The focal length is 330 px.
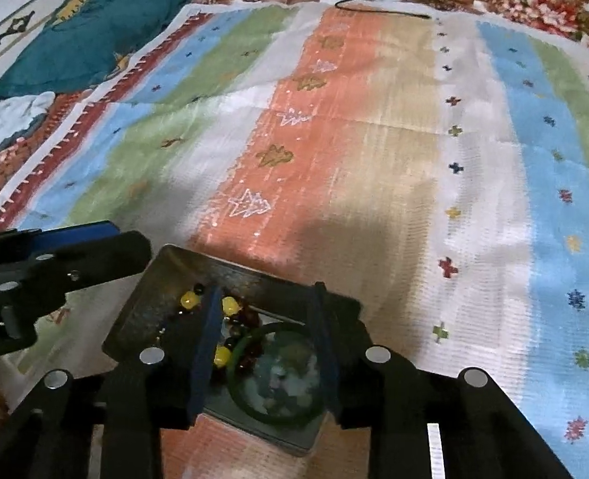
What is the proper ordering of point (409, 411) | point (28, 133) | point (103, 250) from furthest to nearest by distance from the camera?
point (28, 133) > point (103, 250) > point (409, 411)

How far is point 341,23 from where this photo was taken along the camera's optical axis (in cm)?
50.1

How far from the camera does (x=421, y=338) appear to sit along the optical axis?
0.217 m

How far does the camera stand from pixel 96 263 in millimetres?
109

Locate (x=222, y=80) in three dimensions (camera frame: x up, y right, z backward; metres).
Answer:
(0.243, -0.108, -0.450)

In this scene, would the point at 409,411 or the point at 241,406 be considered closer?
the point at 409,411

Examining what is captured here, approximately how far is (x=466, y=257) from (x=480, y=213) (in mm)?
50

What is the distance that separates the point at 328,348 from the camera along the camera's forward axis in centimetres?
8.9

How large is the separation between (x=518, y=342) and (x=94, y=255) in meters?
0.275

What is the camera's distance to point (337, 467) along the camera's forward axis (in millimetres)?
175

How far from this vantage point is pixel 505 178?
28.1cm

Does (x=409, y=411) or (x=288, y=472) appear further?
(x=288, y=472)

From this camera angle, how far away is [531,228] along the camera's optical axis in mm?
251

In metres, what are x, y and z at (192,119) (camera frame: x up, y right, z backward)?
(0.158, -0.134, -0.396)

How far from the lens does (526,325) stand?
20.5 centimetres

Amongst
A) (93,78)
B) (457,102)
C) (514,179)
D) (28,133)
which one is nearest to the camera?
(514,179)

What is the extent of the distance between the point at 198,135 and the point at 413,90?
0.932ft

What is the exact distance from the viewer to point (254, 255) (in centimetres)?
27.8

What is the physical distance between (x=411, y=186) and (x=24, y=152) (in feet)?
2.057

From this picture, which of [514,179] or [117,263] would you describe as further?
[514,179]

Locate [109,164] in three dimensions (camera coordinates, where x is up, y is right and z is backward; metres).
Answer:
(0.097, -0.245, -0.377)

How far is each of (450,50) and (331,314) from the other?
52.8 centimetres

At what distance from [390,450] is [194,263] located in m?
0.194
